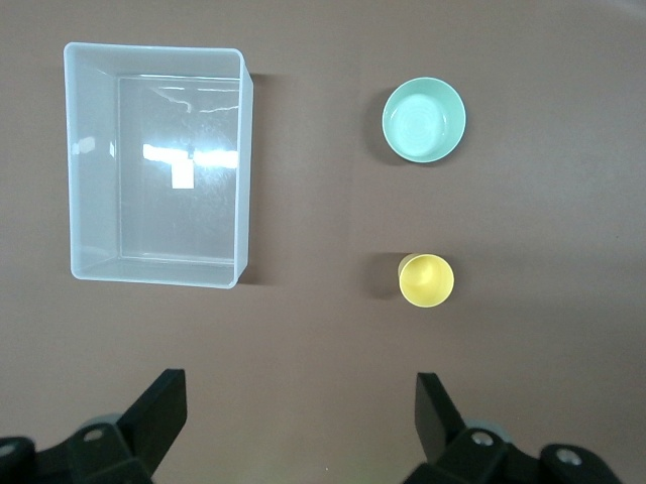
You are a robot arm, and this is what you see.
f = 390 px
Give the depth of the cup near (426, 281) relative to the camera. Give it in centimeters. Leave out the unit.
60.3
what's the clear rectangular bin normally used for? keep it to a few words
storing or carrying things
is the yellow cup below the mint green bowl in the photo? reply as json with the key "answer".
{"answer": "yes"}
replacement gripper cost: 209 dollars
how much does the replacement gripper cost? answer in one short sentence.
the replacement gripper costs 209 dollars.
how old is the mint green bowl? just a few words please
can't tell from the photo
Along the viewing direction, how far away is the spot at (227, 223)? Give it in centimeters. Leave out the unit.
63.4
